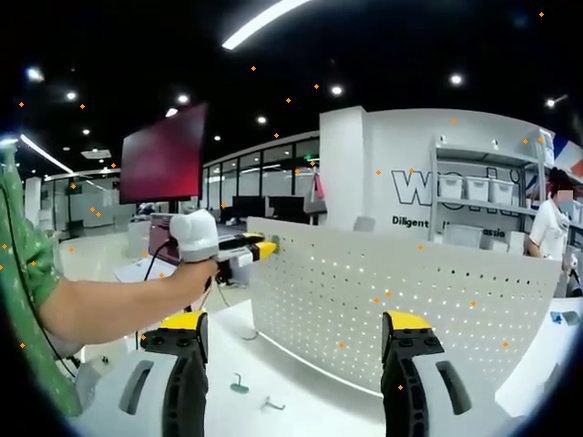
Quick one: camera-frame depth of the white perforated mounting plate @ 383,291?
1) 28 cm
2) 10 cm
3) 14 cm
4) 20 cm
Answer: 1)
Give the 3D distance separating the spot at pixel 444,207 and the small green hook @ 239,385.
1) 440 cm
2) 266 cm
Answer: 2)
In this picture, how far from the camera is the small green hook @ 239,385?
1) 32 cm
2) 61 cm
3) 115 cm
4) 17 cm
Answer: 1)
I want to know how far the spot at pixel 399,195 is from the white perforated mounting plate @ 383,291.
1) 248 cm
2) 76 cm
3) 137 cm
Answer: 1)
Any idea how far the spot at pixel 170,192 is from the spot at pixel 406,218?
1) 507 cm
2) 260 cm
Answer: 2)
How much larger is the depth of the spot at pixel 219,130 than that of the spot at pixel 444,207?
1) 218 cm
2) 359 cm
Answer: 1)
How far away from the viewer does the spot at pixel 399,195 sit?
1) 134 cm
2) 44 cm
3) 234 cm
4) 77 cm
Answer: 3)
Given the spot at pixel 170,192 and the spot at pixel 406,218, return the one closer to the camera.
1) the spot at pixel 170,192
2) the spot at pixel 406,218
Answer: 1)
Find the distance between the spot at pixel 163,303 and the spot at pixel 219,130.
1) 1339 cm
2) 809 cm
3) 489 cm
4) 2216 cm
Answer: 3)
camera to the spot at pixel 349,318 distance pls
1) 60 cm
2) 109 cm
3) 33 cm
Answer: 3)
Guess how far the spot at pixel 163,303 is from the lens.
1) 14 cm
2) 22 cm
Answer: 2)
